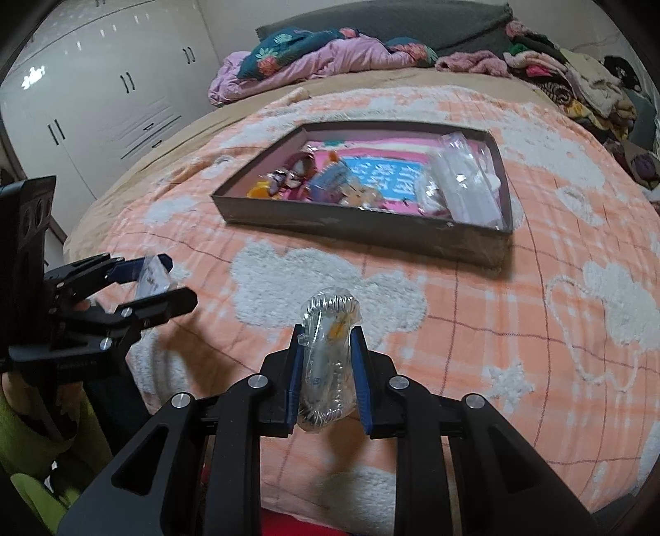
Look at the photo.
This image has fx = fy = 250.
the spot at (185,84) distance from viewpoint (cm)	175
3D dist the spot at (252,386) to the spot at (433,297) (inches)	6
